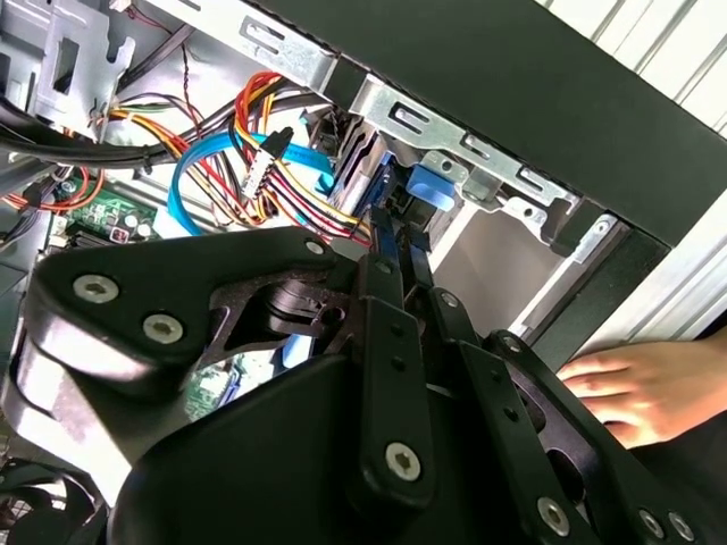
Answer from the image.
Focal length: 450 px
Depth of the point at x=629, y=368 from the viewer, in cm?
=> Roughly 39.2cm from the viewpoint.
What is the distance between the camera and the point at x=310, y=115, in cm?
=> Depth: 27.2cm.
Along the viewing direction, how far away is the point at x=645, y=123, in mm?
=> 136mm from the camera.
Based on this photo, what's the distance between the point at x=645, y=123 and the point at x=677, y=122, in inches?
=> ~0.4in
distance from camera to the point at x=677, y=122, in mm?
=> 136mm or so.
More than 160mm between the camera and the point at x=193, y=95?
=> Yes
